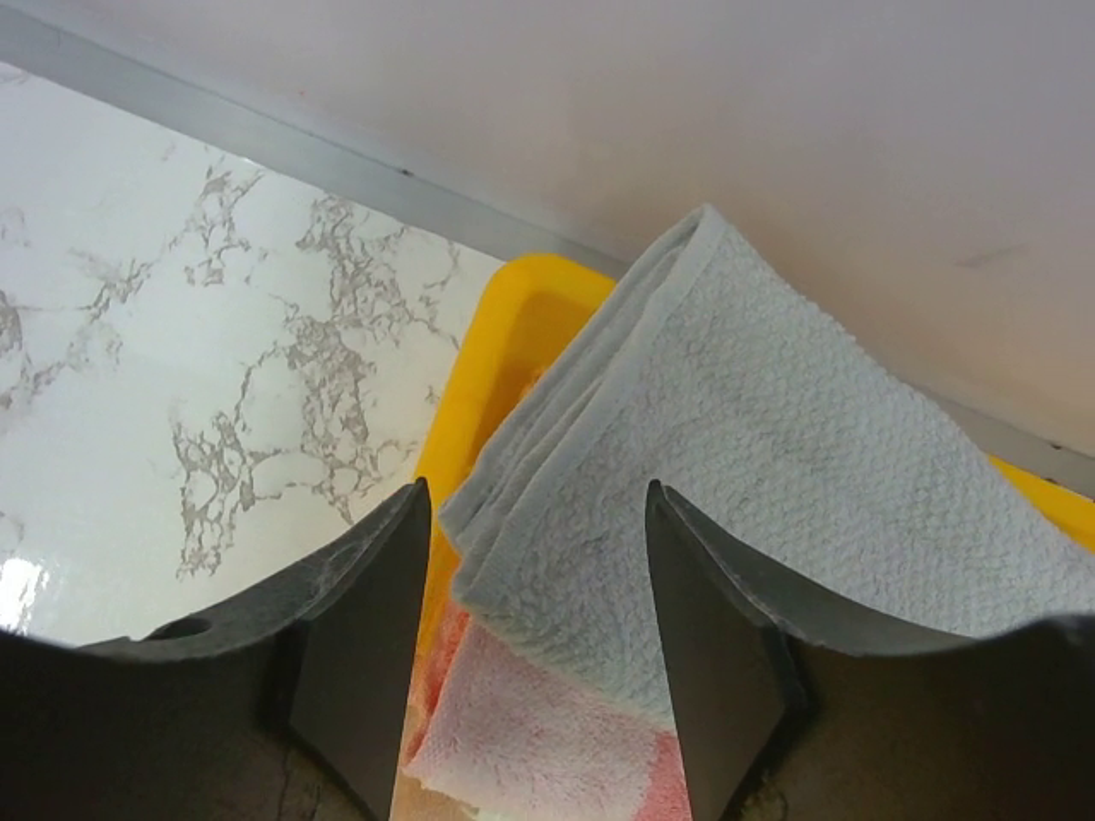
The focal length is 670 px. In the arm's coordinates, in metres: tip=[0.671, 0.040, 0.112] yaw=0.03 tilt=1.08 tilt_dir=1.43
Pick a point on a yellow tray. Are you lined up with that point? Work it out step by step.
Yellow tray: at (541, 298)
Going straight down, the gripper lands at: (523, 507)
Gap right in the image: about 0.011 m
Gap up in the image: about 0.060 m
Image right, in the arm's axes = (cos(yaw), sin(yaw)) = (cos(0.03), sin(0.03)) = (1.000, 0.030)
Image up, in the arm's axes = (-sin(yaw), cos(yaw)) = (-0.030, 1.000)
Move = gap right * image right + gap up * image up = 0.011 * (1.000, 0.030) + 0.060 * (-0.030, 1.000) = (0.009, 0.060) m
New position = tip + move = (0.671, 0.040) + (0.009, 0.060) = (0.680, 0.100) m
Distance to move = sqrt(0.009^2 + 0.060^2) = 0.061 m
Lined up (within 0.02 m)? 0.061 >= 0.02, so no
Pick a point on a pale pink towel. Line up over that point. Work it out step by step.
Pale pink towel: at (522, 744)
Going straight down, the gripper lands at: (523, 507)
Gap right in the image: about 0.004 m
Gap up in the image: about -0.057 m
Image right, in the arm's axes = (cos(yaw), sin(yaw)) = (cos(0.03), sin(0.03)) = (1.000, 0.030)
Image up, in the arm's axes = (-sin(yaw), cos(yaw)) = (-0.030, 1.000)
Move = gap right * image right + gap up * image up = 0.004 * (1.000, 0.030) + (-0.057) * (-0.030, 1.000) = (0.006, -0.057) m
New position = tip + move = (0.671, 0.040) + (0.006, -0.057) = (0.677, -0.017) m
Distance to move = sqrt(0.006^2 + (-0.057)^2) = 0.057 m
Lined up already (within 0.02 m)? 0.057 >= 0.02, so no
